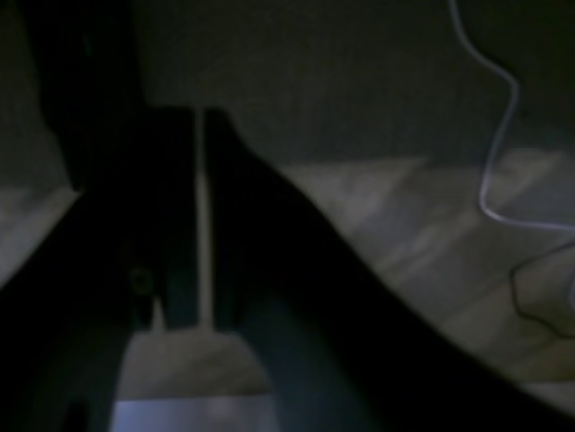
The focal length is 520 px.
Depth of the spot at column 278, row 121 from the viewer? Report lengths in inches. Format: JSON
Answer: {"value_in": 26.9}
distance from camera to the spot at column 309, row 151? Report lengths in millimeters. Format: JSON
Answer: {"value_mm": 725}
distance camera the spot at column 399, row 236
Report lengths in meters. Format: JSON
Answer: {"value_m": 0.866}
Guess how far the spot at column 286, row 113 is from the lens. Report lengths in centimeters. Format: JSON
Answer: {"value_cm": 67.8}
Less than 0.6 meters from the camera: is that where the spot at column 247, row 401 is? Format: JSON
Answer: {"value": false}
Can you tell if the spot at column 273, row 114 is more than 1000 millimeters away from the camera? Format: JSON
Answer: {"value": false}
